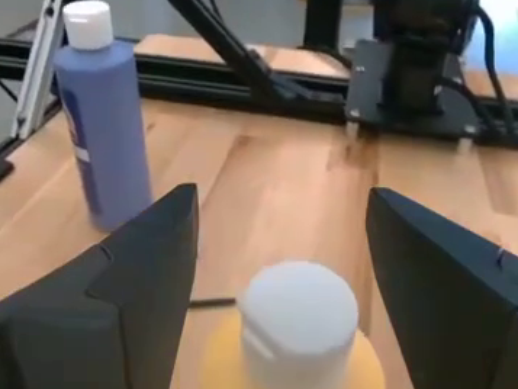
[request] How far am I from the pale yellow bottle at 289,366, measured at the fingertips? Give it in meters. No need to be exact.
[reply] 0.03 meters.
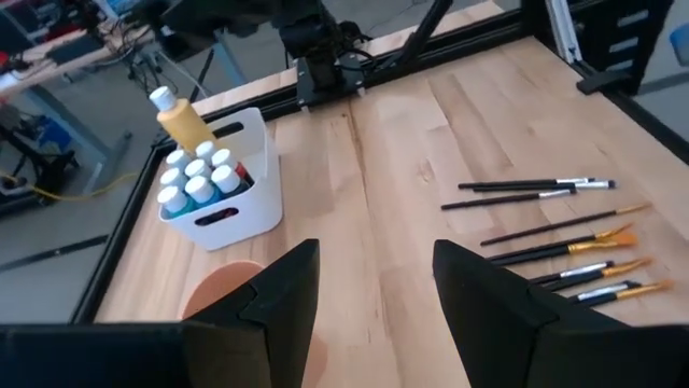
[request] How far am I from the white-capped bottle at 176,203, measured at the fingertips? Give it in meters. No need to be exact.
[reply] 0.38 meters.
